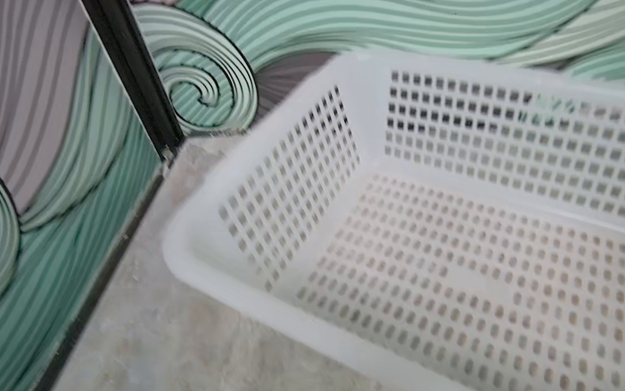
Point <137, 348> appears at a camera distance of 0.30 meters.
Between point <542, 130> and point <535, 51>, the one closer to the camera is point <542, 130>.
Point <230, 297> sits 0.19 meters from the camera.
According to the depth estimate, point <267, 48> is 0.46 meters from the camera.
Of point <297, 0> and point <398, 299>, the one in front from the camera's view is point <398, 299>.
